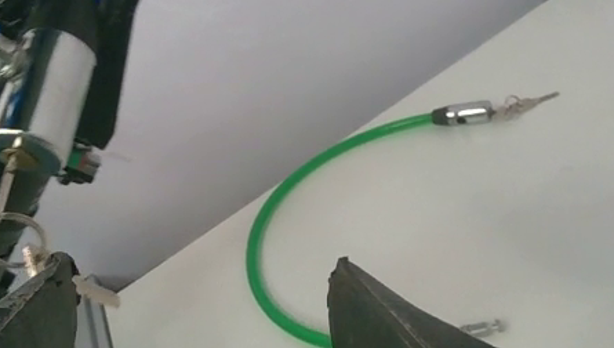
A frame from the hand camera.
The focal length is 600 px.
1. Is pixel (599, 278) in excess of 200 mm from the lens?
yes
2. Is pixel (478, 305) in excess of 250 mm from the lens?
yes
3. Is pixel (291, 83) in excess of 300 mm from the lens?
yes
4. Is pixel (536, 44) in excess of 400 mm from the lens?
yes
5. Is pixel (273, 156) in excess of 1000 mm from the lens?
no
